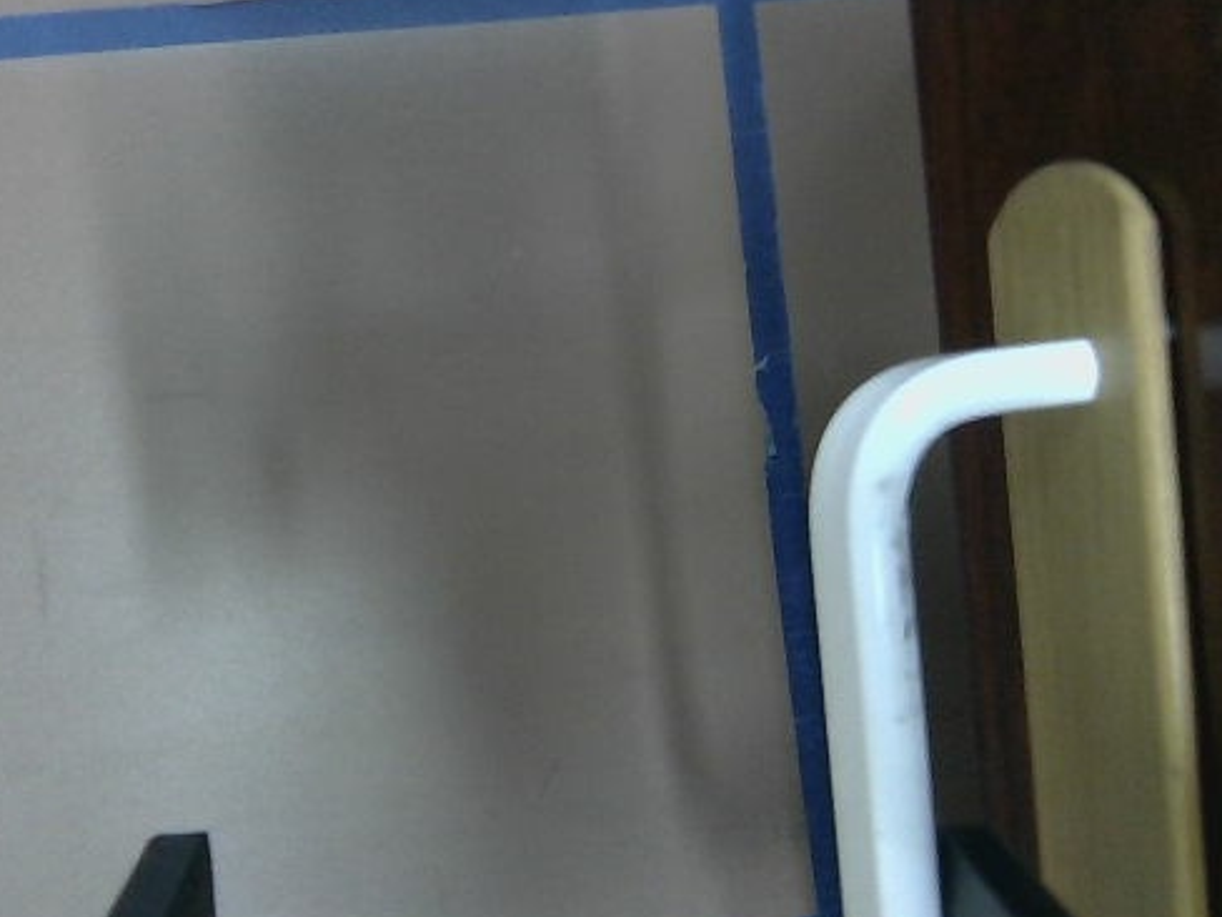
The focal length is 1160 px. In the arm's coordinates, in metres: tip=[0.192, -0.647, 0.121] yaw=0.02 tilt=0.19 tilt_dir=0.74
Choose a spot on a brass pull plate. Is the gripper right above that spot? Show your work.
Brass pull plate: pixel (1090, 585)
Where the gripper would land: (451, 682)
Gap right in the picture ≈ 0.082 m
Gap up in the picture ≈ 0.033 m
Picture right, in the arm's axes = (cos(yaw), sin(yaw)) = (cos(0.02), sin(0.02)) = (1.000, 0.020)
Picture up, in the arm's axes = (-sin(yaw), cos(yaw)) = (-0.020, 1.000)
Move = gap right · picture right + gap up · picture up = 0.082 · (1.000, 0.020) + 0.033 · (-0.020, 1.000) = (0.081, 0.035) m
Goal = tip + move = (0.192, -0.647) + (0.081, 0.035) = (0.273, -0.612) m
Distance to move = √(0.081² + 0.035²) = 0.088 m
Lined up (within 0.02 m)? 0.088 ≥ 0.02, so no
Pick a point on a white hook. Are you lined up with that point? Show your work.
White hook: pixel (875, 585)
Where the gripper would land: (451, 682)
Gap right in the picture ≈ 0.046 m
Gap up in the picture ≈ 0.035 m
Picture right, in the arm's axes = (cos(yaw), sin(yaw)) = (cos(0.02), sin(0.02)) = (1.000, 0.020)
Picture up, in the arm's axes = (-sin(yaw), cos(yaw)) = (-0.020, 1.000)
Move = gap right · picture right + gap up · picture up = 0.046 · (1.000, 0.020) + 0.035 · (-0.020, 1.000) = (0.045, 0.036) m
Goal = tip + move = (0.192, -0.647) + (0.045, 0.036) = (0.237, -0.611) m
Distance to move = √(0.045² + 0.036²) = 0.058 m
Lined up (within 0.02 m)? 0.058 ≥ 0.02, so no
